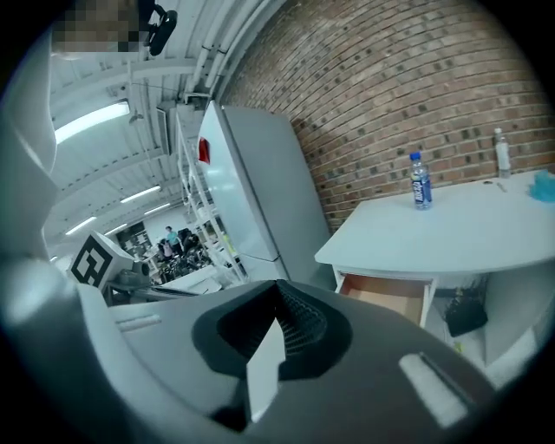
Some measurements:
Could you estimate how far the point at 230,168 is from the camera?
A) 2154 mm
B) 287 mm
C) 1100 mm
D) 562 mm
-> D
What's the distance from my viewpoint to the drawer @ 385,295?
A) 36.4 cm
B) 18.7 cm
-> A
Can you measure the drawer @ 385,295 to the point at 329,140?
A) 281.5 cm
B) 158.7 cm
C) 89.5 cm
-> C
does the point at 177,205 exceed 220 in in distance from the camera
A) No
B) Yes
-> A
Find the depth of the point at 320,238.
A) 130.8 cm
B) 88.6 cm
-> B
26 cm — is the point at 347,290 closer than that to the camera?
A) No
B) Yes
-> A
